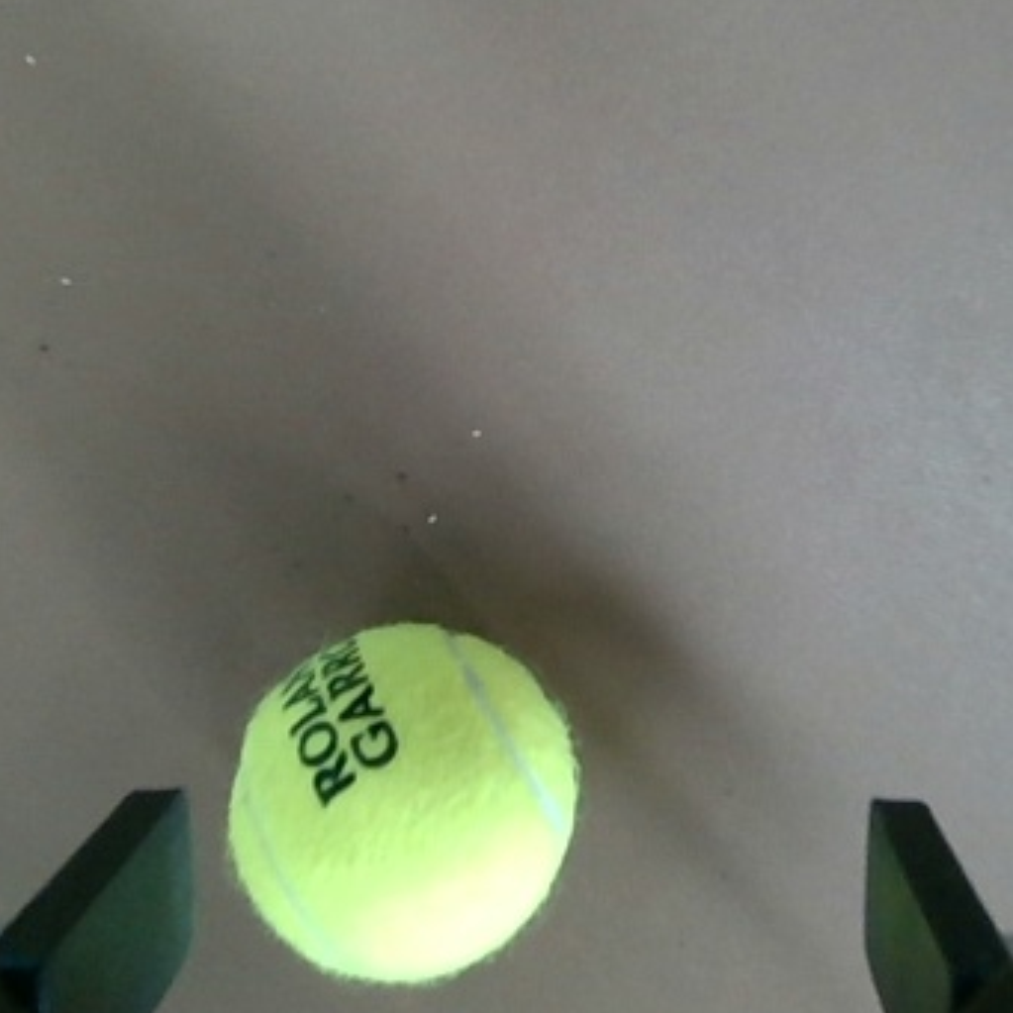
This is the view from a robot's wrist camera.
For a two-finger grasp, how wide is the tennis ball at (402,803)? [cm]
Approx. 6.4 cm

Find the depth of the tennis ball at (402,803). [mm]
Approx. 199 mm

